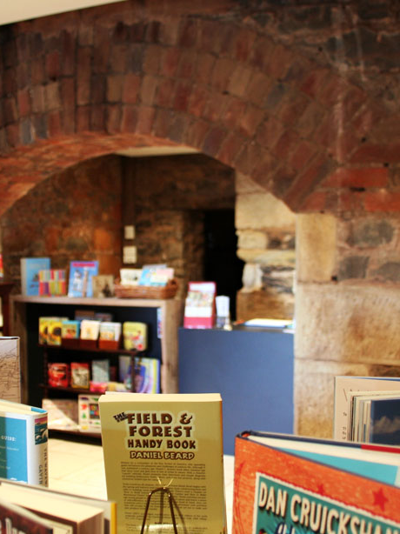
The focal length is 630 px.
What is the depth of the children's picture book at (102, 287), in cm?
516.4
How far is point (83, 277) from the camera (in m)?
5.172
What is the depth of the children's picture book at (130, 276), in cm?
489.1
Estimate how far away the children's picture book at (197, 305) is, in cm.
461.7
